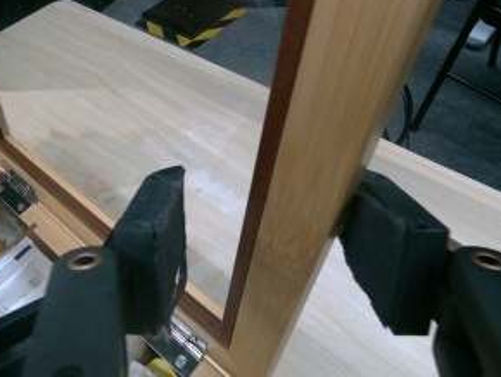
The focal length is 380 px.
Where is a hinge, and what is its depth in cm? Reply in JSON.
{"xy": [12, 189], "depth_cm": 23.4}
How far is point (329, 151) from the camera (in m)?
0.068
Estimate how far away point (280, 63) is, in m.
0.065
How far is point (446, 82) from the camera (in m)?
1.249
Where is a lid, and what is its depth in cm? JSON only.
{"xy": [284, 159], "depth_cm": 8.3}
